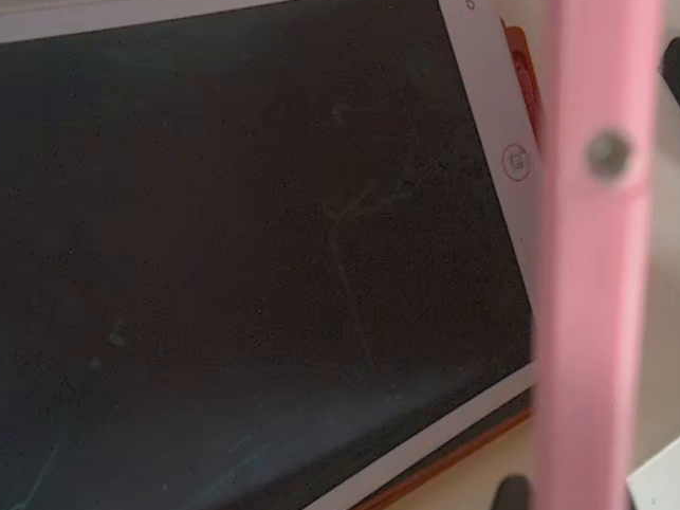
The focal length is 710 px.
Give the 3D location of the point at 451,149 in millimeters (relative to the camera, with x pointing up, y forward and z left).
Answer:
(33, 233, -39)

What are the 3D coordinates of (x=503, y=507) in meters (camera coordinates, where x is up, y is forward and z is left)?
(-0.028, 0.086, -0.020)

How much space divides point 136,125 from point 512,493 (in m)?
0.137

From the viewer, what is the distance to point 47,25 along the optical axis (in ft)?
0.606

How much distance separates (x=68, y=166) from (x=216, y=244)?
0.038 meters

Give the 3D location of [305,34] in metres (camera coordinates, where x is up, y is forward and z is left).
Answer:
(0.063, 0.216, 0.009)

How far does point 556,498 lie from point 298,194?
160 mm

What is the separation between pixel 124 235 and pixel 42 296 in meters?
0.022

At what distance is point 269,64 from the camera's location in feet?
0.686

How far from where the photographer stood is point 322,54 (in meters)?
0.217

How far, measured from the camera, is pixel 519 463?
0.708 ft

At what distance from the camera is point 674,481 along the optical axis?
36.5 centimetres

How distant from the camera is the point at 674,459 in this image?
36.6 cm

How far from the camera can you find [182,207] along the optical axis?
0.624 ft

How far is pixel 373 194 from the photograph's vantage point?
0.216 meters

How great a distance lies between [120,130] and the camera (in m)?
0.187
